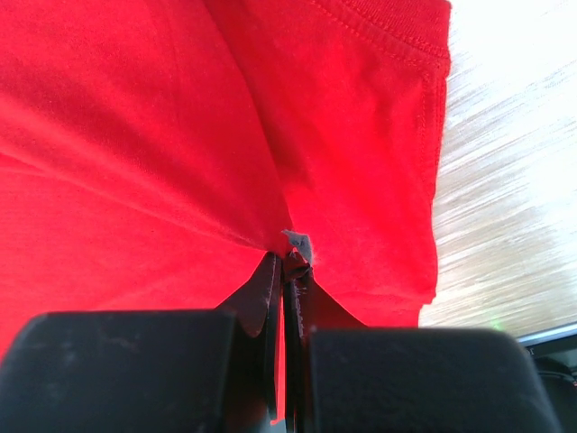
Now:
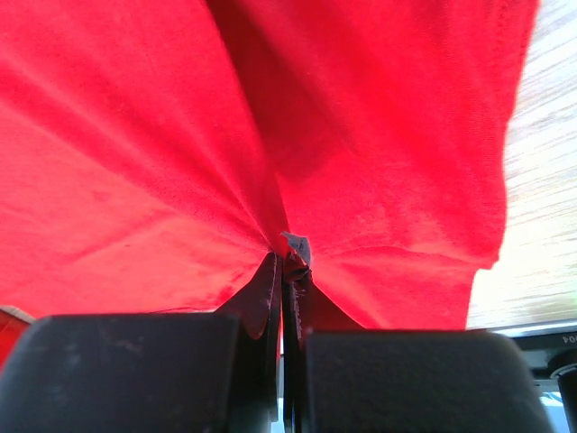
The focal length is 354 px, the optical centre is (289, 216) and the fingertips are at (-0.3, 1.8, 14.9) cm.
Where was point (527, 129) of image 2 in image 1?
[445, 206]
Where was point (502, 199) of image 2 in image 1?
[434, 252]
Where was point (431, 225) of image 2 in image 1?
[386, 272]
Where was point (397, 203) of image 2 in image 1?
[361, 257]
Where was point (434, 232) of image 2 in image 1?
[388, 276]
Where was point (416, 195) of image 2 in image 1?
[375, 250]
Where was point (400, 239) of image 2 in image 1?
[363, 285]
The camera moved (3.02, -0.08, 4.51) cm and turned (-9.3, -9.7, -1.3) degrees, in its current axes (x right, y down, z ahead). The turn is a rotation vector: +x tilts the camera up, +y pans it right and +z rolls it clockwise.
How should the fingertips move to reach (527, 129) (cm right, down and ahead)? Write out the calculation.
Same point in image 1: (445, 206)
Lens distortion: small, but the parallax is too slight for a reliable depth
Depth ≈ 13.1 cm
Right of the camera = (x - centre x) * depth / focal length = (527 - 289) * 13.1 / 354 = 8.8 cm
Down from the camera = (y - centre y) * depth / focal length = (129 - 216) * 13.1 / 354 = -3.2 cm
From the fingertips = (right, down, depth) - fingertips = (8.8, -3.2, 13.1) - (-0.3, 1.8, 14.9) = (9.1, -5.0, -1.8) cm
Between the fingers? no
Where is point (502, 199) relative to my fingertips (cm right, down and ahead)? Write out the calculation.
Same point in image 1: (434, 252)
Lens distortion: small
Without the rotation = (434, 252) rotated by (9.3, 9.7, 1.3) degrees = (509, 199)
Parallax in x = 509 - 502 = 7 px, too small to triangulate
Depth ≈ 15.3 cm
Right of the camera = (x - centre x) * depth / focal length = (502 - 289) * 15.3 / 354 = 9.2 cm
Down from the camera = (y - centre y) * depth / focal length = (199 - 216) * 15.3 / 354 = -0.7 cm
From the fingertips = (right, down, depth) - fingertips = (9.2, -0.7, 15.3) - (-0.3, 1.8, 14.9) = (9.5, -2.5, 0.4) cm
Between the fingers? no
